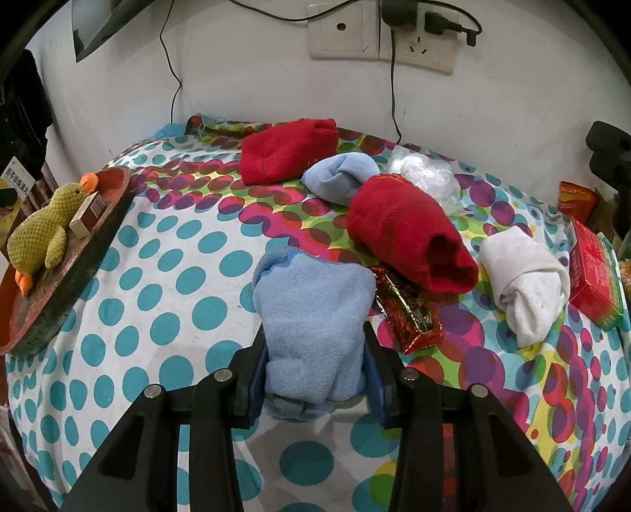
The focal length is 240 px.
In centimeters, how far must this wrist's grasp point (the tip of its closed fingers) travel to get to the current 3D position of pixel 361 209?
7.8

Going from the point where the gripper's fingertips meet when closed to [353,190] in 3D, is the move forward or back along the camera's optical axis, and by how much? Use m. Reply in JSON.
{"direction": "forward", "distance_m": 0.045}

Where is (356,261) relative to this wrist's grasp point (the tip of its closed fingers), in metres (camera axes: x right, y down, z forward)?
(0.027, -0.041, 0.032)

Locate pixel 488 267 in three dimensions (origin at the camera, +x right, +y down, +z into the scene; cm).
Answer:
(11.8, 0.0, 13.5)

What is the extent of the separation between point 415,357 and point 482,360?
44 millimetres

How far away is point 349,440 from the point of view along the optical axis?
0.092 meters

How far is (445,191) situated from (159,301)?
0.744 ft

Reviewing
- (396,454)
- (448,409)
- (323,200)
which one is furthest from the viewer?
(323,200)

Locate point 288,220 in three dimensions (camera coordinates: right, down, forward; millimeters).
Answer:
(-21, -38, 191)

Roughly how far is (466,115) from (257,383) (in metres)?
0.318

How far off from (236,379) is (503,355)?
0.148 m

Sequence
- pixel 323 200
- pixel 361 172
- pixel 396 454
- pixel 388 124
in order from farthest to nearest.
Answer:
1. pixel 388 124
2. pixel 323 200
3. pixel 361 172
4. pixel 396 454

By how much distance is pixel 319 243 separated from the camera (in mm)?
173

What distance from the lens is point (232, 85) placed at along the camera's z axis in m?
0.276

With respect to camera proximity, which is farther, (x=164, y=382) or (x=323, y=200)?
(x=323, y=200)

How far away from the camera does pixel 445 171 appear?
160mm

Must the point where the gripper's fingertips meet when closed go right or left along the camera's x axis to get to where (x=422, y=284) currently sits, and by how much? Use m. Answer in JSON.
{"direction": "right", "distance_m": 0.054}

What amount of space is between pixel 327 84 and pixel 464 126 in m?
0.176

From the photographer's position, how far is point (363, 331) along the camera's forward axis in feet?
0.343

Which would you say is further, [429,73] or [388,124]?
[388,124]

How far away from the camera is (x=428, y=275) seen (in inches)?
4.23

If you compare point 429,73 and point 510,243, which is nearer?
point 510,243

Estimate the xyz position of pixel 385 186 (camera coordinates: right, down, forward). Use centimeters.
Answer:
(4.3, -5.0, 13.8)

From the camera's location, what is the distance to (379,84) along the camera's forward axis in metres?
0.217

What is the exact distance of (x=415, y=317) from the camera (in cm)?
11.1

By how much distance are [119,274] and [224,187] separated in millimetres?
138

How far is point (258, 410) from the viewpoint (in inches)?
2.96
